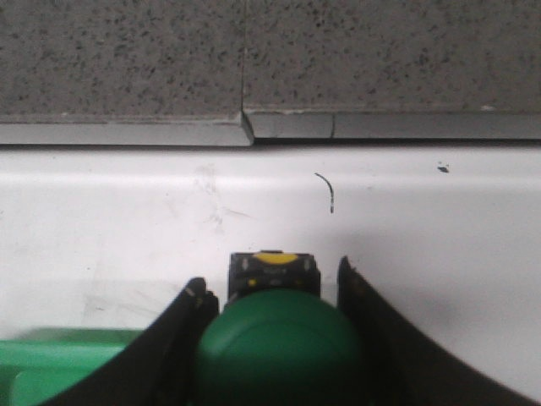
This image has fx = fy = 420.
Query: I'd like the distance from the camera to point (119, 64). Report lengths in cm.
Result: Maybe 18.1cm.
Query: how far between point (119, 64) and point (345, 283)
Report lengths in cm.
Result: Somewhere around 13.8cm.
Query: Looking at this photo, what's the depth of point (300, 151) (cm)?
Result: Depth: 26.7cm.
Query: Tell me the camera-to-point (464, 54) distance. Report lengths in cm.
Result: About 16.9cm from the camera.
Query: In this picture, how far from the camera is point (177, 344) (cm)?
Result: Point (177, 344) sits about 8.0cm away.
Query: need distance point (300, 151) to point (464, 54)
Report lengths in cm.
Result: Roughly 11.7cm in a straight line.
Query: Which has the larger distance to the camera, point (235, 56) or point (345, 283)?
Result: That's point (235, 56).
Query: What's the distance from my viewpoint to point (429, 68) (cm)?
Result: That's 17.0cm.
